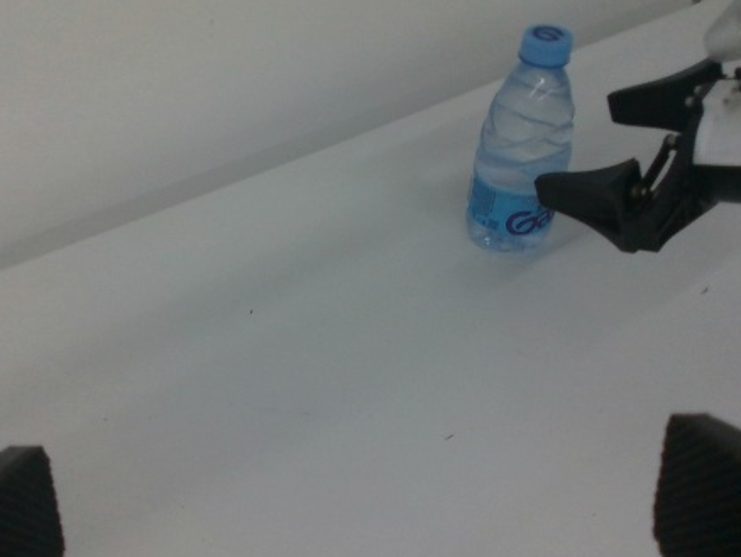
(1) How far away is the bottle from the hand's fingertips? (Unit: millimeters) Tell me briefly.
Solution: Distance is 435 millimeters.
